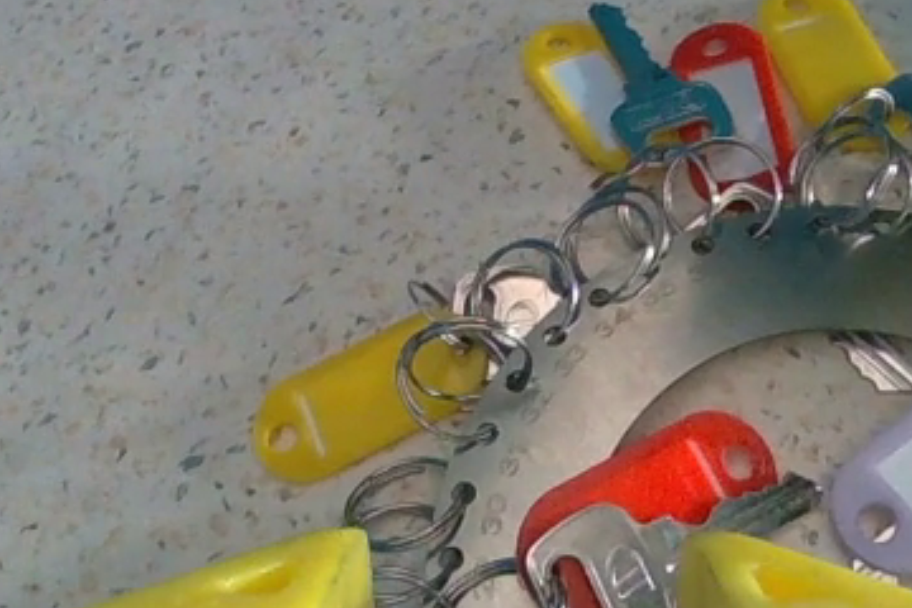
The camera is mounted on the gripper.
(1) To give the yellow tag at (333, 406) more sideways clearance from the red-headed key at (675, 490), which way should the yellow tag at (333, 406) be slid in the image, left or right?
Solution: Left.
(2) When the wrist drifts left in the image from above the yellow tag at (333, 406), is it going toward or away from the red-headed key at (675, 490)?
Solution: Away from.
